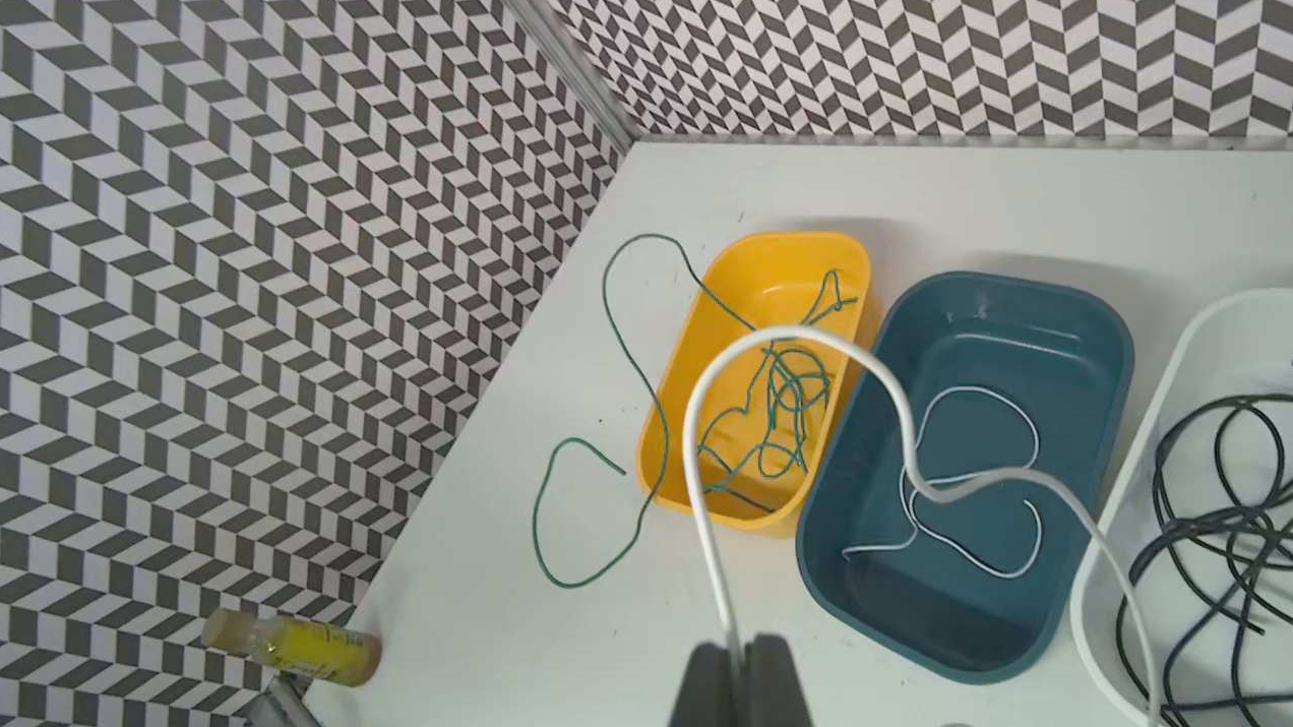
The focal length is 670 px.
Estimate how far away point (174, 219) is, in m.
0.608
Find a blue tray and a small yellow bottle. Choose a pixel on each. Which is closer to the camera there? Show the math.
Blue tray: pixel (1031, 341), depth ≈ 50.5 cm
Small yellow bottle: pixel (299, 646), depth ≈ 61.3 cm
Compare the depths: 50.5 < 61.3
Answer: blue tray
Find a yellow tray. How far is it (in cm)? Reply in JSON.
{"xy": [766, 278], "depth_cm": 67.4}
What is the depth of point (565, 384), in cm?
76.4
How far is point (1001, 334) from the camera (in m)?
0.520
